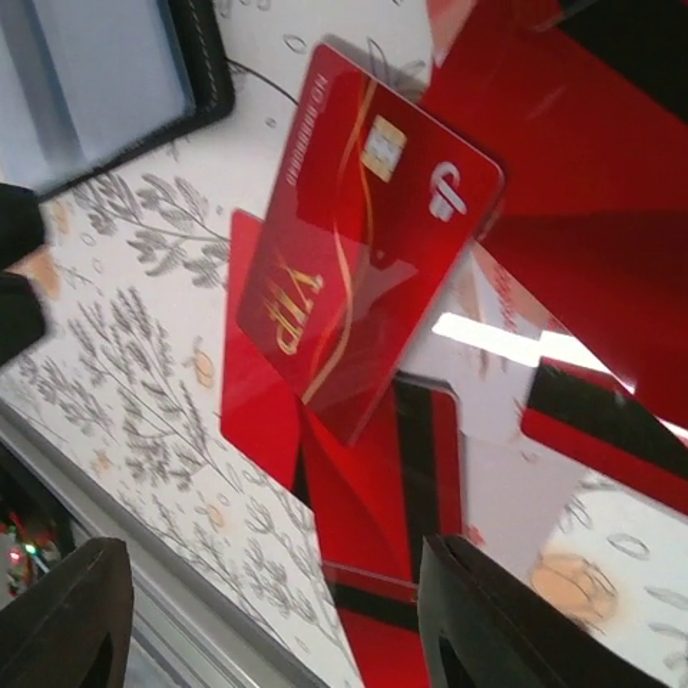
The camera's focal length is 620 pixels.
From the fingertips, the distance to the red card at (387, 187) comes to 80 mm.
